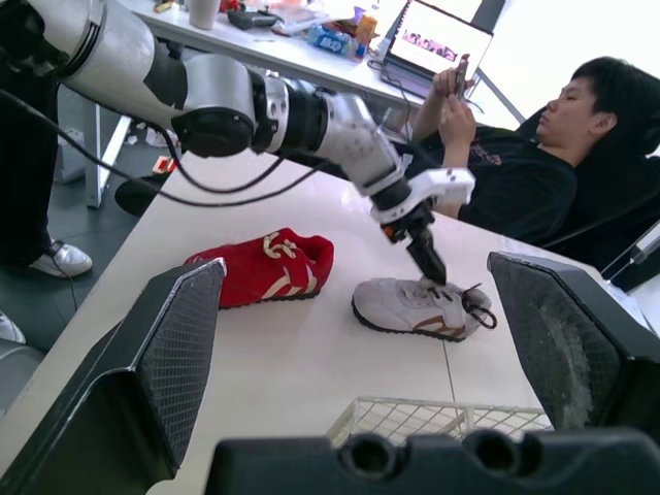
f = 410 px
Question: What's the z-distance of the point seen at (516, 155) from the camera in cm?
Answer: 98.6 cm

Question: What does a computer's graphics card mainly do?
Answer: It processes and produces the images shown on the display.

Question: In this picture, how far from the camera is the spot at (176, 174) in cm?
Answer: 53.9 cm

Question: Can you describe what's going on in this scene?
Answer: A robot arm reaches over a white table and touches a pale shoe, with a red shoe lying nearby. Behind the table, a person in dark clothing leans back while looking at something held in their hands. The dark fingers of another gripper frame the view, and a cluttered desk with an open laptop is in the background.

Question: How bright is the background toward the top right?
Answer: Very bright, almost washed out.

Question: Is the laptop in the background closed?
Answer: No, the laptop is open with its screen lit.

